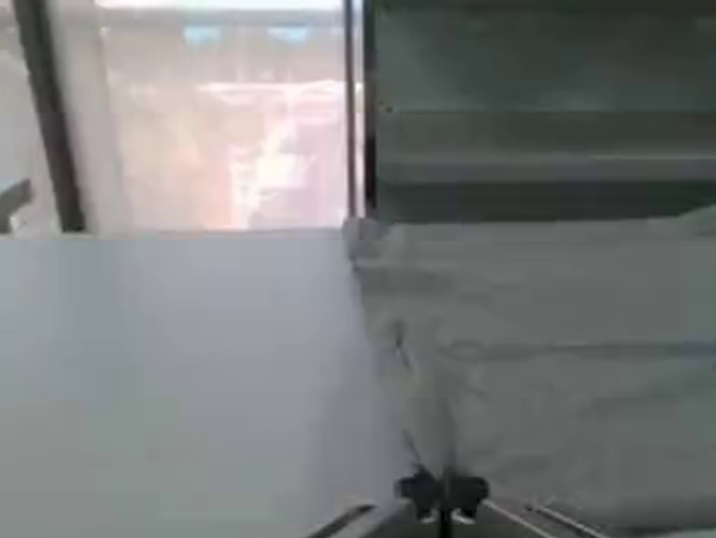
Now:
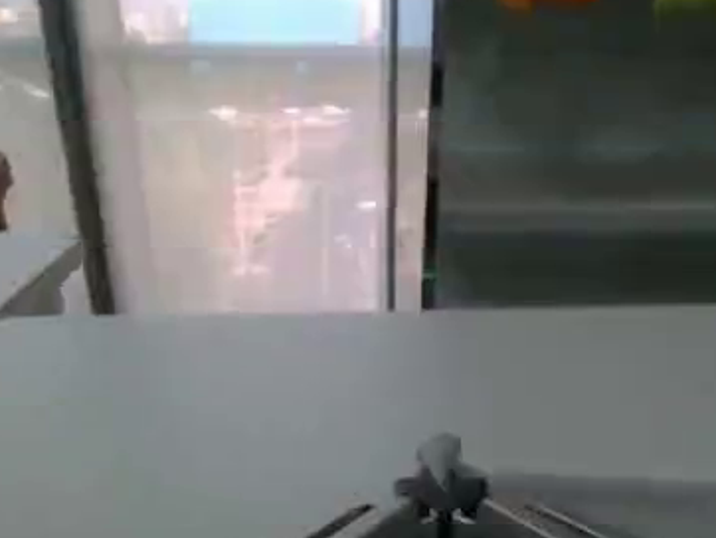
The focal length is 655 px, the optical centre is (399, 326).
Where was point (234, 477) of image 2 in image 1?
[112, 331]
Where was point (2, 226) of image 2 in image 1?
out of view
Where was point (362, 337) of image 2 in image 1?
[255, 243]
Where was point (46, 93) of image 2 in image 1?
[22, 60]
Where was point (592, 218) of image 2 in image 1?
[530, 167]
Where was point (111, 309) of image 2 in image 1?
hidden
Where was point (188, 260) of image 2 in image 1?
[165, 222]
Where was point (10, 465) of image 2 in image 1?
out of view
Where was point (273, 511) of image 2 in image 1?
[136, 350]
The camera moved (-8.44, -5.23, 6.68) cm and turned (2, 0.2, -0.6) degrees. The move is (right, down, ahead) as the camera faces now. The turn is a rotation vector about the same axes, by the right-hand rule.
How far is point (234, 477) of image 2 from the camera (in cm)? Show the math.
In image 1: (112, 331)
Lens distortion: small
Without the rotation = (112, 331) rotated by (-2, -0.2, 0.6) degrees = (109, 351)
Parallax in y = 351 − 477 = -126 px
Pixels from centre = 351 − 326 = 25 px
Depth = (focal length × move down − pixels from centre × move ahead) / parallax = (655 × (-5.23) − 25 × 6.68) / (-126) = (-3425.65 − 167) / (-126) = -3592.65 / (-126) = 28.5 cm
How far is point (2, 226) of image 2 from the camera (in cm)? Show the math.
In image 1: out of view, so can't triangulate
Depth ≈ 121.4 cm
